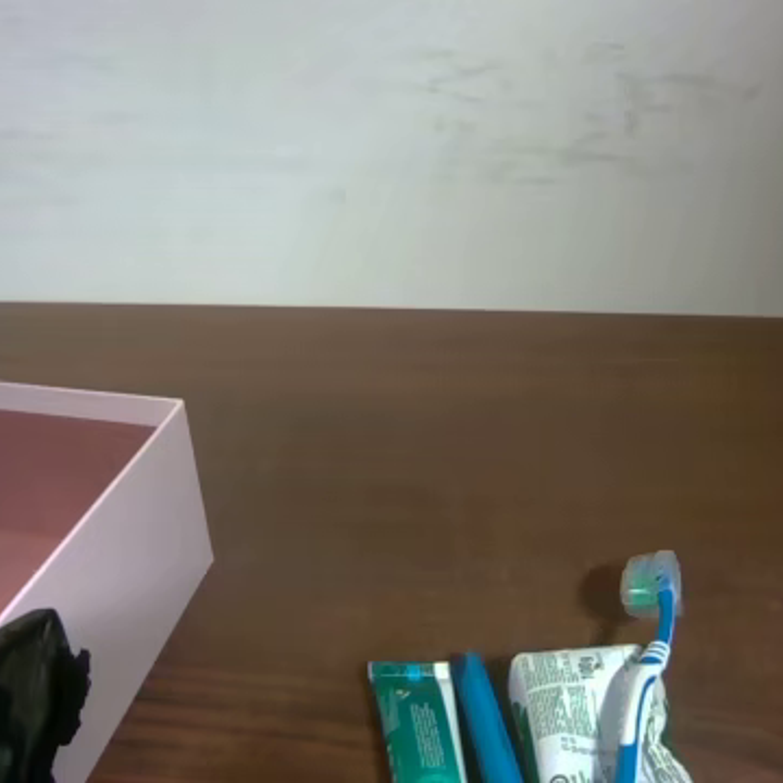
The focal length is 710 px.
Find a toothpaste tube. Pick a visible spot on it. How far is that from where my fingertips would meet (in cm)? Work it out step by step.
Where the fingertips would meet: pixel (407, 648), depth ≈ 9.5 cm
Toothpaste tube: pixel (412, 686), depth ≈ 27.6 cm
Ahead = object depth - fingertip depth = 27.6 - 9.5 = 18.1 cm
Right of the fingertips ≈ 0.1 cm
Down from the fingertips ≈ 8.1 cm
Distance = √(ahead² + right² + down²) = √(18.1² + 0.1² + 8.1²) = 19.8 cm
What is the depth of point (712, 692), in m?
0.285
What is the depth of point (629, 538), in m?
0.366
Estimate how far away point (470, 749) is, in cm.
25.0
